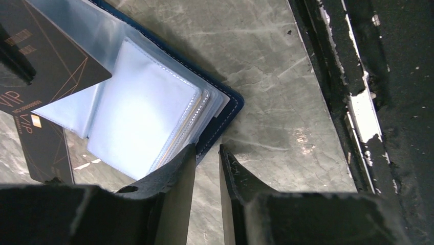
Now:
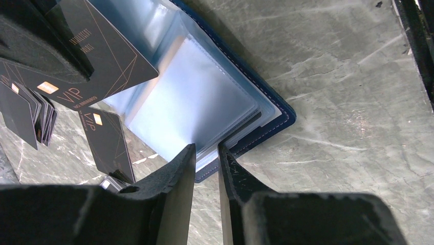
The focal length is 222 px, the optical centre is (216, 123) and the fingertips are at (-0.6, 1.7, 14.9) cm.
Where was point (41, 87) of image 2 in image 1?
out of view
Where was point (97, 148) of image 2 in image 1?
[32, 153]
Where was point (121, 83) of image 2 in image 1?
[69, 86]
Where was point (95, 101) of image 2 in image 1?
[40, 106]
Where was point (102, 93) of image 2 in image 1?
[47, 97]
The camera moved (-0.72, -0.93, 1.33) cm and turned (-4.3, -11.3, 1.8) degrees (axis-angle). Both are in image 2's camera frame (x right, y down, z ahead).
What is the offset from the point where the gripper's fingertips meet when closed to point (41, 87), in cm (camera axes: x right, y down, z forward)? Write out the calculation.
In image 1: out of view, so can't triangulate
Depth by eye ≈ 14.2 cm
Right of the camera ≈ -11.4 cm
Down from the camera ≈ -2.4 cm
From the fingertips = (right, down, depth) - fingertips = (-11.4, -2.4, 14.2) - (-0.6, 1.7, 14.9) = (-10.8, -4.1, -0.7) cm
Between the fingers? no
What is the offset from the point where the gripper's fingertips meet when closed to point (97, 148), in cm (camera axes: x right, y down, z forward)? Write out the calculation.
In image 1: (32, 153)
Lens distortion: small
Without the rotation = (32, 153) rotated by (4.3, 11.3, -1.8) degrees = (98, 138)
Shift in y = 138 - 148 = -10 px
Pixels from centre = 138 - 123 = 15 px
Depth = (focal length × move down - pixels from centre × move ahead) / shift = (222 × (-0.93) - 15 × 1.33) / (-10) = (-206.46 - 19.95) / (-10) = -226.41 / (-10) = 22.6 cm
Right of the camera = (x - centre x) × depth / focal length = (97 - 216) × 22.6 / 222 = -12.1 cm
Down from the camera = (y - centre y) × depth / focal length = (148 - 123) × 22.6 / 222 = 2.5 cm
From the fingertips = (right, down, depth) - fingertips = (-12.1, 2.5, 22.6) - (-0.6, 1.7, 14.9) = (-11.5, 0.8, 7.7) cm
Between the fingers? no
